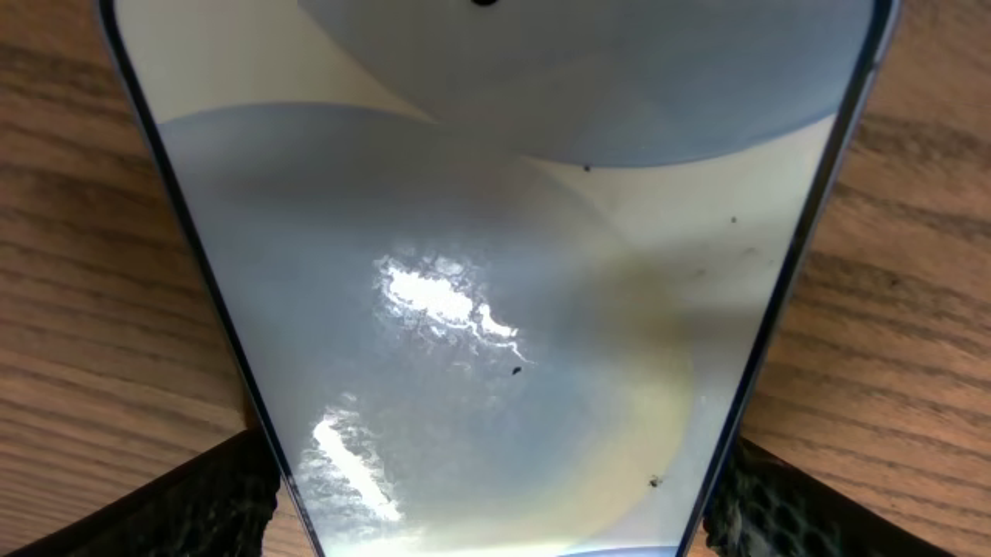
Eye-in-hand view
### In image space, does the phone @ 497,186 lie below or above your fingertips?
In the photo, the phone @ 497,186 is above the fingertips.

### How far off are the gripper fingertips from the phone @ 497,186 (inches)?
Something like 2.2 in.

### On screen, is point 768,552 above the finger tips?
No.

